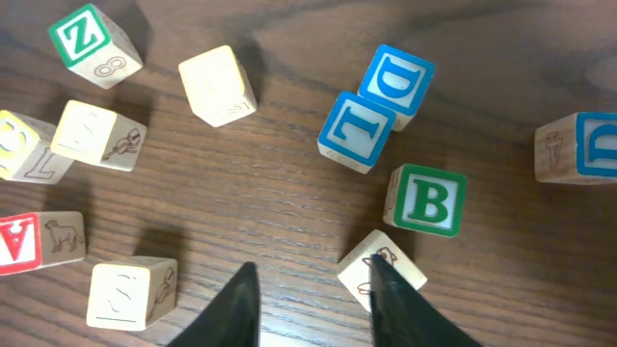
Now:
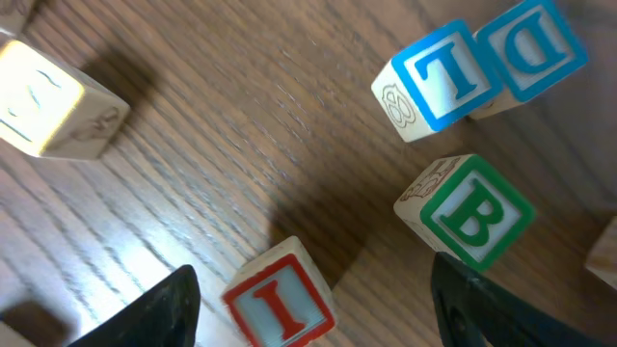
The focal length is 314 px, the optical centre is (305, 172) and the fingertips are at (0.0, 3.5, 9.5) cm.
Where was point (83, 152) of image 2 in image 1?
[166, 308]
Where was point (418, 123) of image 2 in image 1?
[360, 166]
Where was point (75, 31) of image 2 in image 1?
[117, 232]
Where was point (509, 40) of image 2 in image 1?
[380, 83]
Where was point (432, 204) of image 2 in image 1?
[398, 211]
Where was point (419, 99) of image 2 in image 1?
[350, 153]
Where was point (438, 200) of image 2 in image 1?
[400, 206]
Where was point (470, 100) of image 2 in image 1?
[380, 134]
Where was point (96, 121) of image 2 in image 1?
[164, 283]
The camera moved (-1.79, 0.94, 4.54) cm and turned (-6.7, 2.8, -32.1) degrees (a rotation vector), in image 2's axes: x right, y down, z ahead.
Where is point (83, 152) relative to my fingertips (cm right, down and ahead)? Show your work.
Match in image 1: (166, 308)
Lens distortion: small
Corrected for the turn = (166, 308) rotated by (6.7, -2.8, 32.1) degrees = (110, 174)
Shift in x = 110 - 83 = 27 px
Pixels from centre = 110 - 305 = -195 px
Depth = (focal length × move right - pixels from centre × move ahead) / shift = (314 × (-1.79) - (-195) × 4.54) / 27 = (-562.06 - (-885.3)) / 27 = 323.24 / 27 = 12.0 cm
Right of the camera = (x - centre x) × depth / focal length = (83 - 305) × 12.0 / 314 = -8.5 cm
Down from the camera = (y - centre y) × depth / focal length = (152 - 172) × 12.0 / 314 = -0.8 cm
From the fingertips = (right, down, depth) - fingertips = (-8.5, -0.8, 12.0) - (0.0, 3.5, 9.5) = (-8.5, -4.3, 2.5) cm
Between the fingers? no
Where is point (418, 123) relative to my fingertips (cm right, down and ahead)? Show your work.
Match in image 1: (360, 166)
Lens distortion: small
Corrected for the turn = (360, 166) rotated by (6.7, -2.8, 32.1) degrees = (350, 157)
Shift in x = 350 - 418 = -68 px
Pixels from centre = 350 - 305 = 45 px
Depth = (focal length × move right - pixels from centre × move ahead) / shift = (314 × (-1.79) - 45 × 4.54) / (-68) = (-562.06 - 204.3) / (-68) = -766.36 / (-68) = 11.3 cm
Right of the camera = (x - centre x) × depth / focal length = (418 - 305) × 11.3 / 314 = 4.1 cm
Down from the camera = (y - centre y) × depth / focal length = (123 - 172) × 11.3 / 314 = -1.8 cm
From the fingertips = (right, down, depth) - fingertips = (4.1, -1.8, 11.3) - (0.0, 3.5, 9.5) = (4.1, -5.3, 1.8) cm
Between the fingers? no
